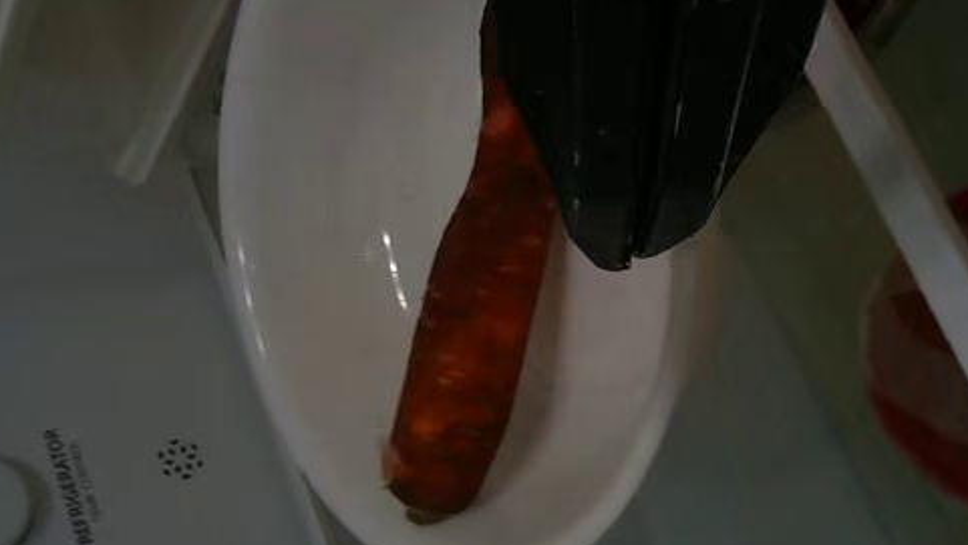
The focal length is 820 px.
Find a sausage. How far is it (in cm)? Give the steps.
Pixel: (492, 256)
Edge pixels: (432, 264), (538, 288)
Apparent span = sqrt((538 - 432)**2 + (288 - 264)**2) = 109 px
Real span ~ 2.3 cm
Distance = focal length * real span / apparent span = 820 * 2.3 / 109 = 17.3 cm
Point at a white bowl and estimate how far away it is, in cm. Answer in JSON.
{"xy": [353, 85], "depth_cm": 22.0}
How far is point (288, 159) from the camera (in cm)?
23.3
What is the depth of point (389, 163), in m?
0.23
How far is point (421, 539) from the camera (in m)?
0.20
